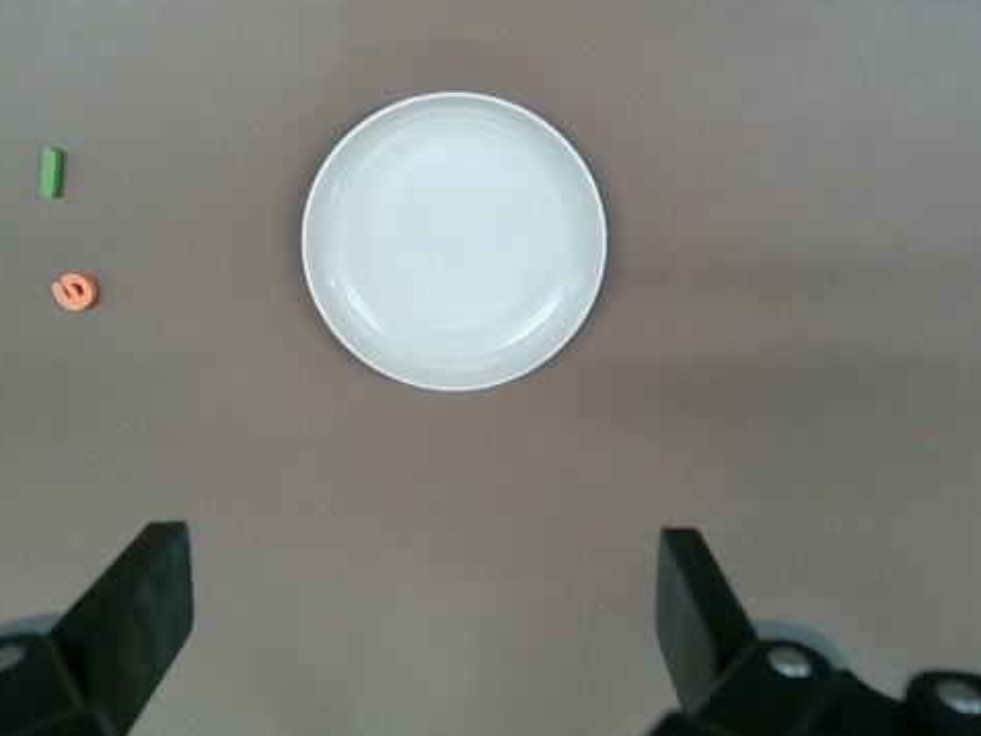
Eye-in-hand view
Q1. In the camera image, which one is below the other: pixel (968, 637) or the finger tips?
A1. pixel (968, 637)

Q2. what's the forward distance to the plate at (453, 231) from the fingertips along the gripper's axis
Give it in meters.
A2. 0.380 meters

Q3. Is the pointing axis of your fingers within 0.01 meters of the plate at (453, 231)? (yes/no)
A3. no

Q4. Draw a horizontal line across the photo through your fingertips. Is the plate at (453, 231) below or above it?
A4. above

